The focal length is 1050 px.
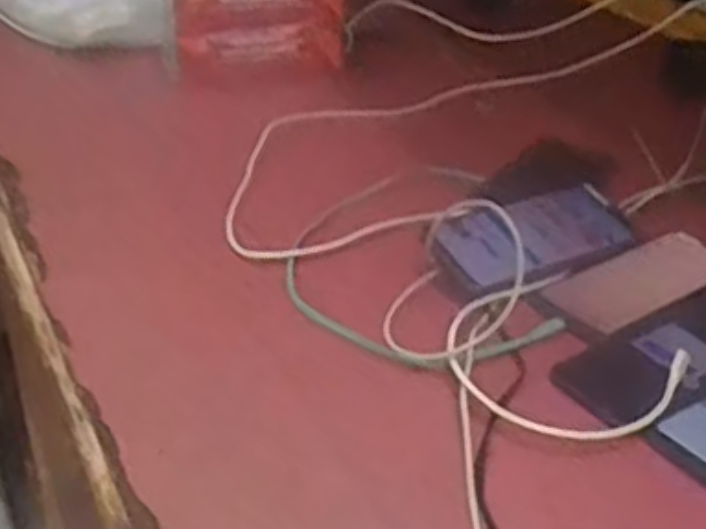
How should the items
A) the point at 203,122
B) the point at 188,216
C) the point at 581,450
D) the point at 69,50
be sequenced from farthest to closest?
the point at 69,50 → the point at 203,122 → the point at 188,216 → the point at 581,450

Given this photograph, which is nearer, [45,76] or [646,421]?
[646,421]

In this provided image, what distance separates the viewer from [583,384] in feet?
2.222

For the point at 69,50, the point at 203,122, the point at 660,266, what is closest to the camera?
the point at 660,266

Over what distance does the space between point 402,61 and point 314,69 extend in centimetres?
11.5

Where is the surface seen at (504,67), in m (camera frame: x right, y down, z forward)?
(0.169, -0.220, 1.182)

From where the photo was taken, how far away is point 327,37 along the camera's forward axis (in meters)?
1.114

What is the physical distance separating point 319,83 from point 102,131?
0.241m

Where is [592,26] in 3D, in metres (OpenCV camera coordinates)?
(0.254, -0.251, 1.122)

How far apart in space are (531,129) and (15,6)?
62.4cm

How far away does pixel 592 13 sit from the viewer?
3.664ft

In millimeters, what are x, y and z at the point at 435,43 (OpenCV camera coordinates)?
(92, -245, 1177)

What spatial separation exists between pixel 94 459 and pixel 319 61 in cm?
62.1

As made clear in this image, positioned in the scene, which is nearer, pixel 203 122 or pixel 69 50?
pixel 203 122

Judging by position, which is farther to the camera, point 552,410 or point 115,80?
point 115,80

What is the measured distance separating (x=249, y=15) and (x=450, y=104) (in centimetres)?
22.1

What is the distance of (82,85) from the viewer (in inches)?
44.03

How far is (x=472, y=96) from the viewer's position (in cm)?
106.7

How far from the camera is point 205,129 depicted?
1039 mm

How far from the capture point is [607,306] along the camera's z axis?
29.40 inches

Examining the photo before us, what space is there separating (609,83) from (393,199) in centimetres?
37.1

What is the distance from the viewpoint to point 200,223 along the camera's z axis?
2.939 ft

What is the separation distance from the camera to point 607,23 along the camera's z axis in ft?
3.675
